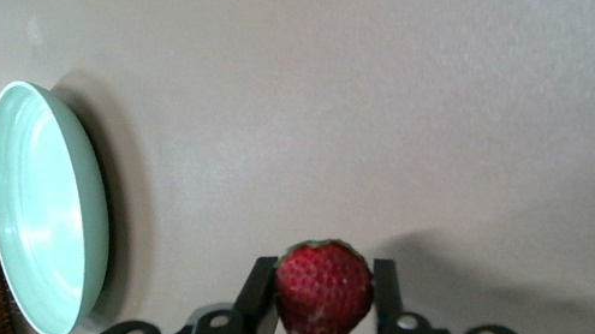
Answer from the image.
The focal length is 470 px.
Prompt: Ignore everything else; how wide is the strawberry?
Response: roughly 3.0 centimeters

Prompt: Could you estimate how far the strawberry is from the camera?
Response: roughly 13.4 centimeters

